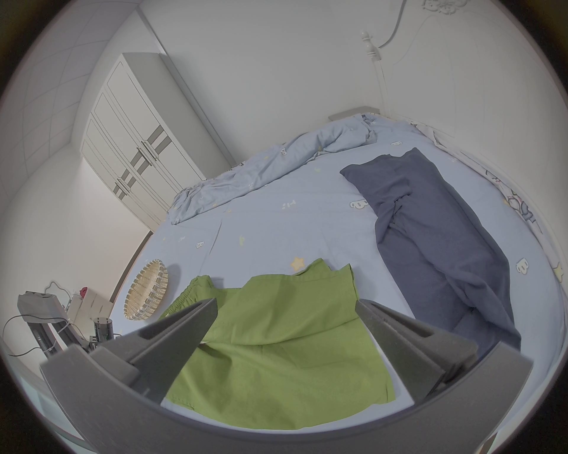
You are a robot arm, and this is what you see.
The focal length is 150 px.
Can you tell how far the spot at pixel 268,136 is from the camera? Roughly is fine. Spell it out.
fifty-seven inches
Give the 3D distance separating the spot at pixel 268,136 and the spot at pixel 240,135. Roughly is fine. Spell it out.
twelve inches
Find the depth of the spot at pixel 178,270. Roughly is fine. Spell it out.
twenty-one inches
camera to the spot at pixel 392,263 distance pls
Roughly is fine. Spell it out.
ten inches
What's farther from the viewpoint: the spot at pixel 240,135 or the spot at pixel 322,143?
the spot at pixel 240,135
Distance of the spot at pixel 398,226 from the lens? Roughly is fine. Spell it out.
eleven inches
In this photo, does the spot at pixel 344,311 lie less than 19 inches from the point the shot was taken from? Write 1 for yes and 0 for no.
1
